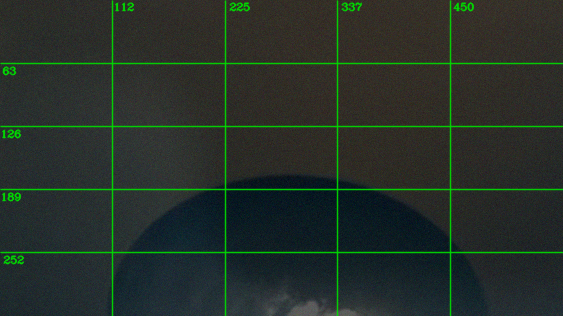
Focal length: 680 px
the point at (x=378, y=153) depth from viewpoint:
0.07 metres
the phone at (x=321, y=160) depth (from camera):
0.07 metres
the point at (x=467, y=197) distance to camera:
0.07 metres
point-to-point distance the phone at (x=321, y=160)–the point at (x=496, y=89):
0.02 metres
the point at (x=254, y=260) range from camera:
0.07 metres
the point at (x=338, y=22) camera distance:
0.06 metres
